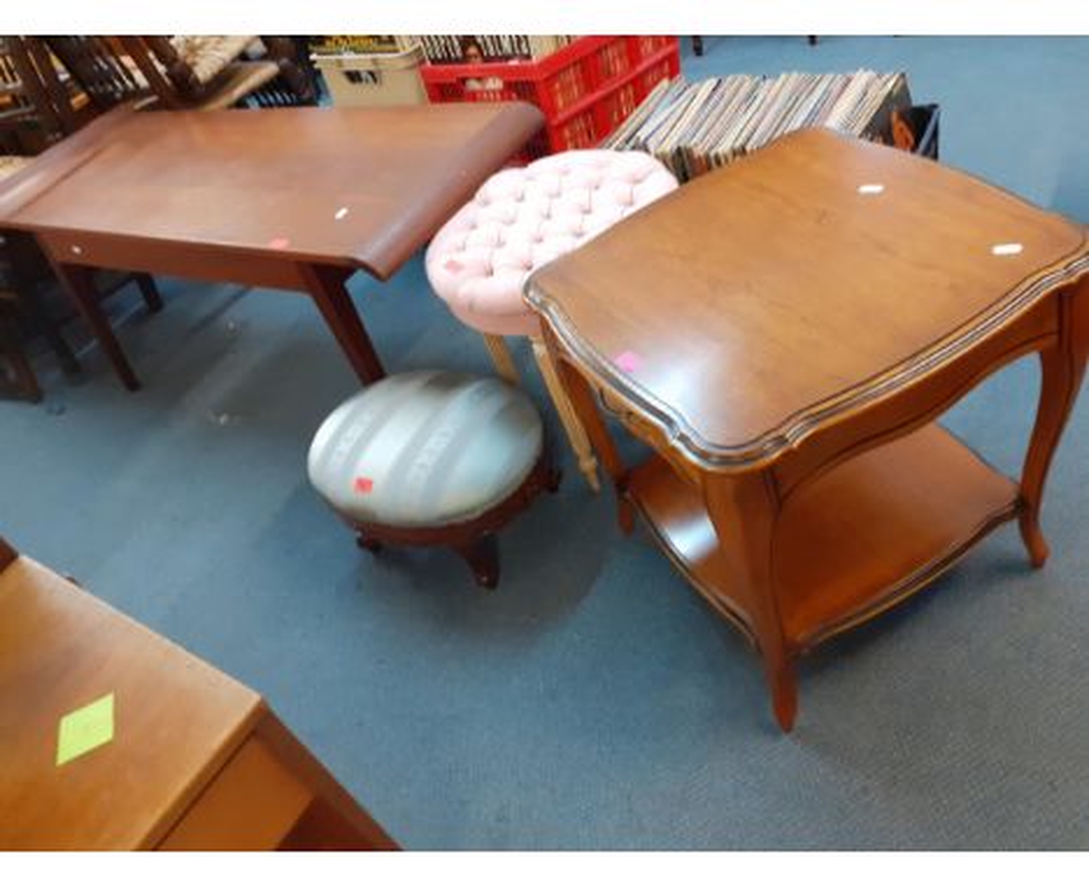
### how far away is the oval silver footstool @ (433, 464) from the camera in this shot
It's roughly 1.39 metres from the lens.

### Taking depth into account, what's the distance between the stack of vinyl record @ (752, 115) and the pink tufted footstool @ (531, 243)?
Best guess: 0.50 metres.

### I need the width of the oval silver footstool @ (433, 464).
Probably around 0.32 metres.

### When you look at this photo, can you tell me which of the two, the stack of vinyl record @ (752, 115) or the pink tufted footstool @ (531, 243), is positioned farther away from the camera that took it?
The more distant is the stack of vinyl record.

